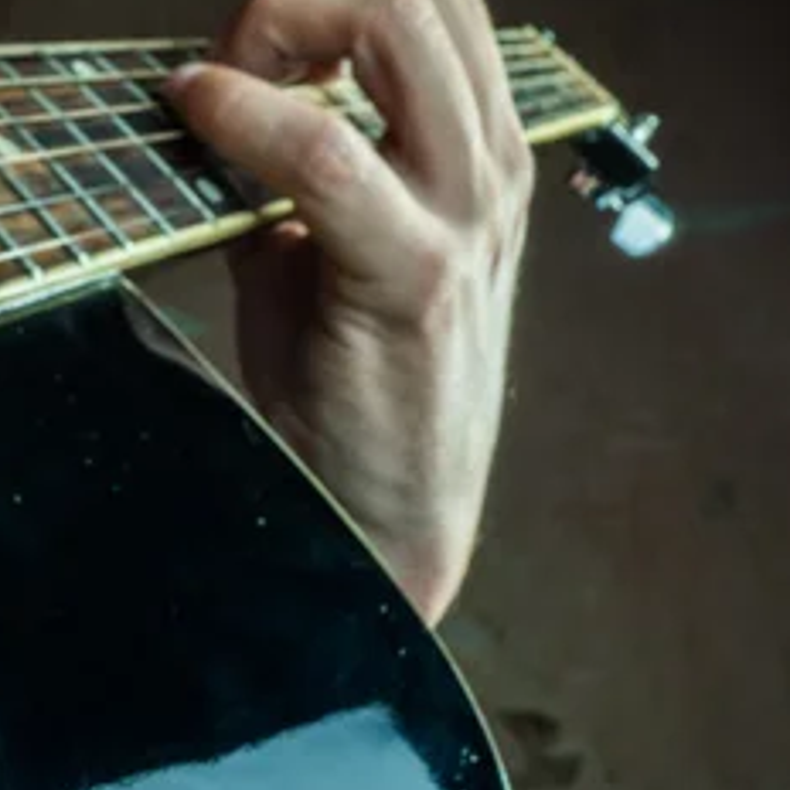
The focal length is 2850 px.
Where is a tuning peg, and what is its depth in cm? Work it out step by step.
Pixel: (624, 185)
Edges: (607, 127), (648, 253)
Size in pixels = √((648 − 607)² + (253 − 127)²) = 133 px
Actual size ≈ 3.8 cm
Depth = focal length × actual size / size in pixels = 2850 × 3.8 / 133 = 81.4 cm
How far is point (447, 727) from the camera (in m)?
0.606
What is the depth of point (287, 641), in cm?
59.2
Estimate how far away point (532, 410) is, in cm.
100.7
